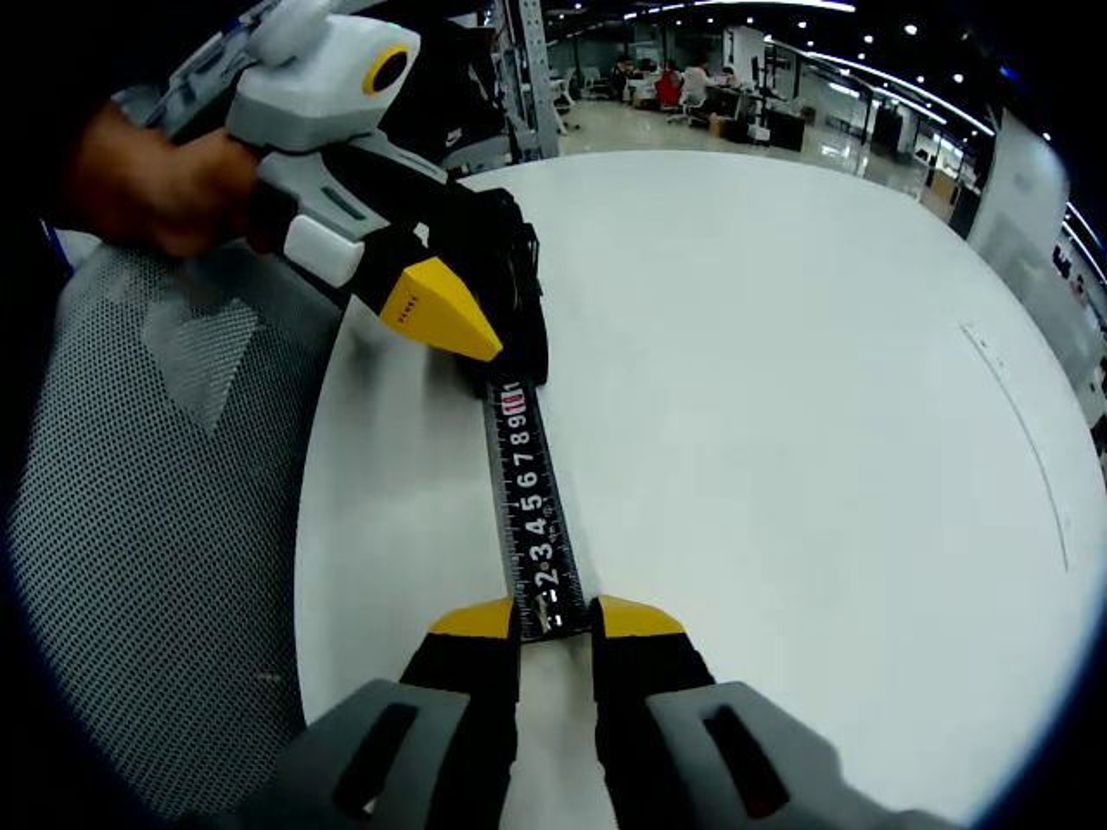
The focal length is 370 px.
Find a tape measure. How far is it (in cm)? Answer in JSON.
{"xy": [540, 562], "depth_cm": 12.2}
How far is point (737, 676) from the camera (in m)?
0.102
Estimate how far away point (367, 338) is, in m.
0.228
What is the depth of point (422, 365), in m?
0.204
